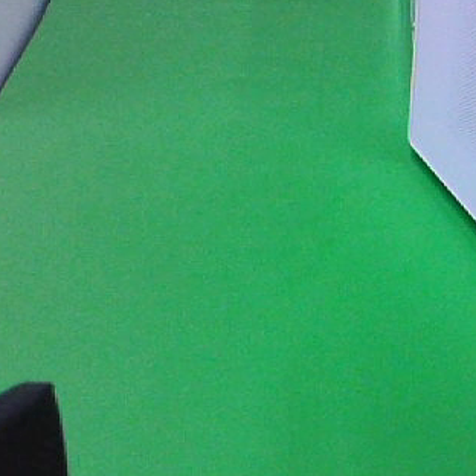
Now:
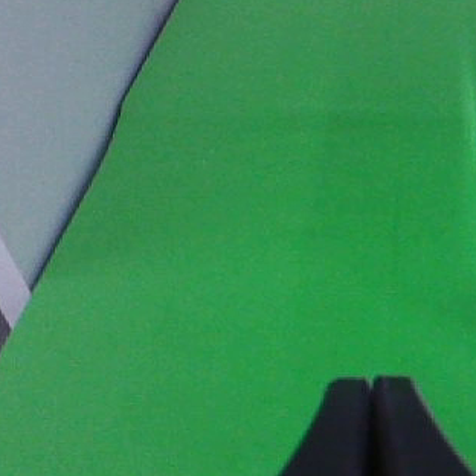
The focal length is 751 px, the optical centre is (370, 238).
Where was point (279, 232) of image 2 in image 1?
[214, 83]
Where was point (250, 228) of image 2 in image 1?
[186, 78]
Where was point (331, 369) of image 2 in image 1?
[261, 191]
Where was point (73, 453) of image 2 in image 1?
[26, 254]
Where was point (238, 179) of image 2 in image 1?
[174, 38]
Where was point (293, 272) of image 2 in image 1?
[226, 115]
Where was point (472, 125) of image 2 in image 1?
out of view
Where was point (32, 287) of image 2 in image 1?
out of view
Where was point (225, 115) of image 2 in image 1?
out of view
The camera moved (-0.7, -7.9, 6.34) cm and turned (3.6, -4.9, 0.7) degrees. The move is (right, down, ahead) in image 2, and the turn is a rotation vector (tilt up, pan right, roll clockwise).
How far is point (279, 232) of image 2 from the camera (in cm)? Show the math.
In image 1: (214, 83)
Lens distortion: small
Without the rotation = (214, 83) rotated by (-3.6, 4.9, -0.7) degrees = (280, 135)
Parallax in y = 135 - 232 = -97 px
Pixels from centre = 135 - 238 = -103 px
Depth = (focal length * move down - pixels from centre * move ahead) / parallax = (751 * (-7.9) - (-103) * 6.34) / (-97) = (-5932.9 - (-653.02)) / (-97) = -5279.88 / (-97) = 54.4 cm
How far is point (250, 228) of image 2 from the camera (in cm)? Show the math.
In image 1: (186, 78)
Lens distortion: small
Without the rotation = (186, 78) rotated by (-3.6, 4.9, -0.7) degrees = (253, 131)
Parallax in y = 131 - 228 = -97 px
Pixels from centre = 131 - 238 = -107 px
Depth = (focal length * move down - pixels from centre * move ahead) / parallax = (751 * (-7.9) - (-107) * 6.34) / (-97) = (-5932.9 - (-678.38)) / (-97) = -5254.52 / (-97) = 54.2 cm
